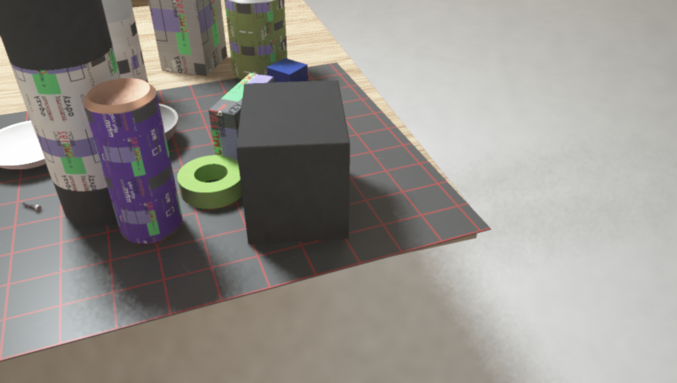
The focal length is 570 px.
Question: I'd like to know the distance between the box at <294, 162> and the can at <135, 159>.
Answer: 12.1 cm

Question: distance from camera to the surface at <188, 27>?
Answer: 72.8 cm

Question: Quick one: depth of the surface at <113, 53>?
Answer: 46.1 cm

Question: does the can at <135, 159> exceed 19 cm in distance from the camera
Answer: yes

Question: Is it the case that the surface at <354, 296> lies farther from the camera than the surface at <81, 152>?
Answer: yes

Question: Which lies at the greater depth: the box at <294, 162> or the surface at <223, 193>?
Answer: the surface at <223, 193>

